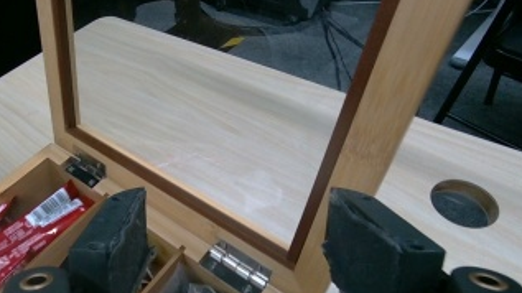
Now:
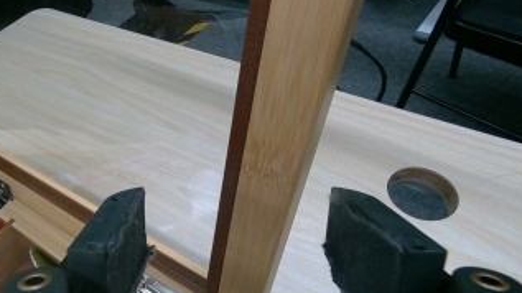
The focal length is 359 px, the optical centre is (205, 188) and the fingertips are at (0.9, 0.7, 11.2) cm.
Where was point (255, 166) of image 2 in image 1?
[354, 150]
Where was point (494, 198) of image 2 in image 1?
out of view
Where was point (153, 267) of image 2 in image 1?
[239, 238]
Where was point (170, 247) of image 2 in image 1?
[254, 222]
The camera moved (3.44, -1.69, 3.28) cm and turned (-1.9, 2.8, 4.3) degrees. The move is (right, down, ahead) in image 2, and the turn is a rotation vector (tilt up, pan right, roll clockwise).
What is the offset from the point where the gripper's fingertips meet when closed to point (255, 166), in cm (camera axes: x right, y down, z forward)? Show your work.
Same point in image 1: (354, 150)
Lens distortion: small
Corrected for the turn = (354, 150) rotated by (1.9, -2.8, -4.3) degrees = (331, 128)
Parallax in x = 331 − 255 = 76 px
Pixels from centre = 331 − 205 = 126 px
Depth = (focal length × move right − pixels from centre × move ahead) / parallax = (359 × 3.44 − 126 × 3.28) / 76 = (1234.96 − 413.28) / 76 = 821.68 / 76 = 10.8 cm
Right of the camera = (x − centre x) × depth / focal length = (255 − 205) × 10.8 / 359 = 1.5 cm
Down from the camera = (y − centre y) × depth / focal length = (166 − 188) × 10.8 / 359 = -0.7 cm
Offset = (right, down, depth) − fingertips = (1.5, -0.7, 10.8) − (0.9, 0.7, 11.2) = (0.6, -1.4, -0.4) cm
Between the fingers? maybe
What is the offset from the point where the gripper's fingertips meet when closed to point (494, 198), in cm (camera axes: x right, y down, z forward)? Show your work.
Same point in image 1: out of view, so can't triangulate
Depth by eye ≈ 26.6 cm
Right of the camera ≈ 21.7 cm
Down from the camera ≈ 0.7 cm
Offset = (right, down, depth) − fingertips = (21.7, 0.7, 26.6) − (0.9, 0.7, 11.2) = (20.8, 0.0, 15.4) cm
Between the fingers? no
